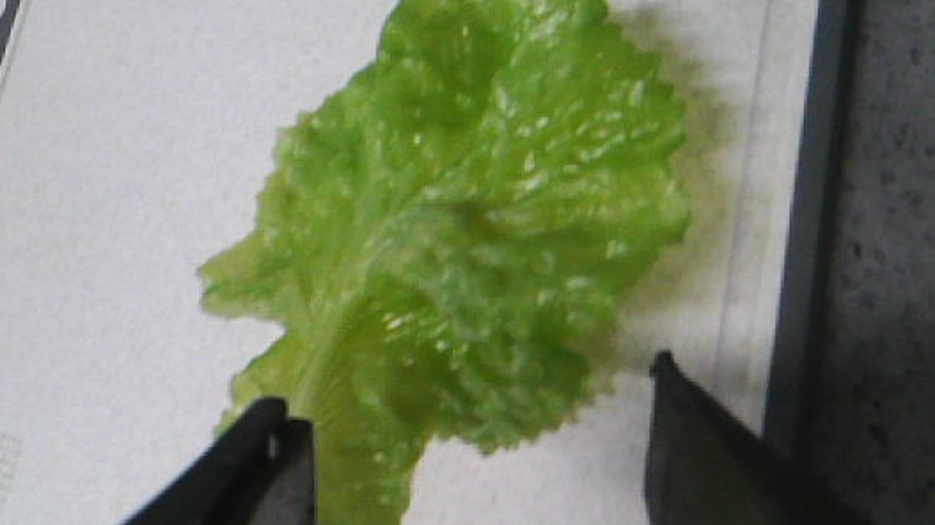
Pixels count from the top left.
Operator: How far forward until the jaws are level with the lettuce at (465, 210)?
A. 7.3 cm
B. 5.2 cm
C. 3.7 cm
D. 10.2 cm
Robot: A. 7.3 cm
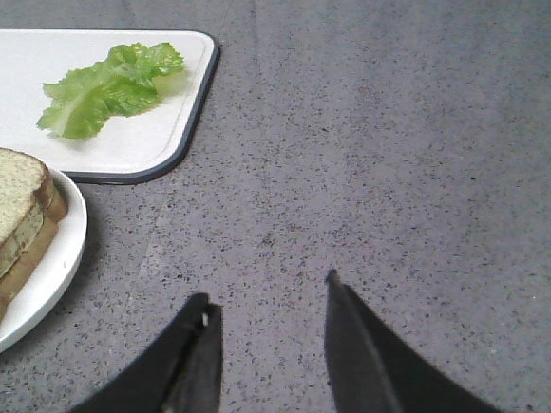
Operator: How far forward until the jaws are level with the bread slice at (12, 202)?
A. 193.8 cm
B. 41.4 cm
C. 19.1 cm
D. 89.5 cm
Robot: C. 19.1 cm
